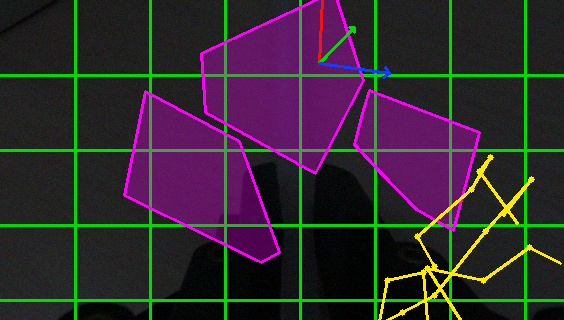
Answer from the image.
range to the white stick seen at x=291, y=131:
118 mm
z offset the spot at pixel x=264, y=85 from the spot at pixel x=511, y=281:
37 mm
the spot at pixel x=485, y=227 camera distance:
120 mm
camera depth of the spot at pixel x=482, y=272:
114 mm
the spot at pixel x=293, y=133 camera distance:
118 mm
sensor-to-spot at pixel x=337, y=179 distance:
91 mm
